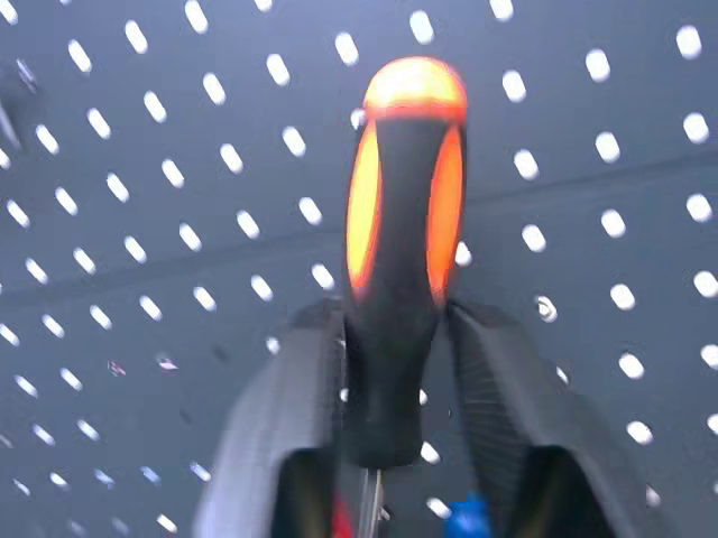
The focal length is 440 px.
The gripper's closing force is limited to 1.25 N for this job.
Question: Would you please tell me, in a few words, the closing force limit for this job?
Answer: 1.25 N

Question: Which of the two, the spot at x=709, y=163 or the spot at x=306, y=367, is further from the camera?
Answer: spot at x=709, y=163

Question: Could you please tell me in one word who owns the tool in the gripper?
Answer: Unknown

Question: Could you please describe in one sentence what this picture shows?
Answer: A screwdriver is held between two gripper fingers in front of a board full of holes.

Question: Find which of the screwdriver at x=404, y=202 and the spot at x=609, y=102 lies farther from the camera.
Answer: spot at x=609, y=102

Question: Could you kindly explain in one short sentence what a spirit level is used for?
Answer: A spirit level is used to check whether a surface is horizontal or vertical.

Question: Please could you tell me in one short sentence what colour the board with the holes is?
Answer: The board is dark bluish grey.

Question: What distance is the spot at x=144, y=47 from the camera at, in cm?
Answer: 15.9

